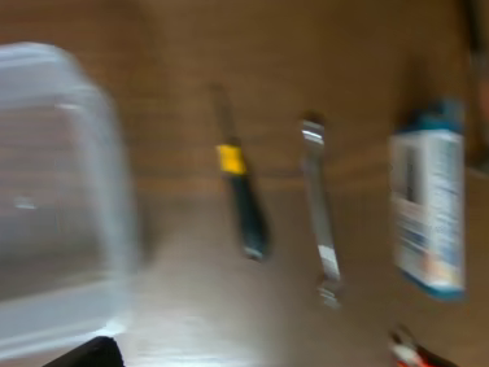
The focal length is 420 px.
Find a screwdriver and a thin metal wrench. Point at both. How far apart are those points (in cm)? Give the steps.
Screwdriver: pixel (232, 164), depth ~ 35.2 cm
Thin metal wrench: pixel (313, 127), depth ~ 36.6 cm
Offset in the image plane ~ 7.5 cm
Depth offset = 36.6 - 35.2 = 1.4 cm
Straight-line distance = sqrt(offset in the image plane**2 + depth offset**2) = sqrt(7.5**2 + 1.4**2) = 7.6 cm
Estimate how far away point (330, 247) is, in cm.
38.1
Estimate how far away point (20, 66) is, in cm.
33.5
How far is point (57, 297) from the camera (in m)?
0.362
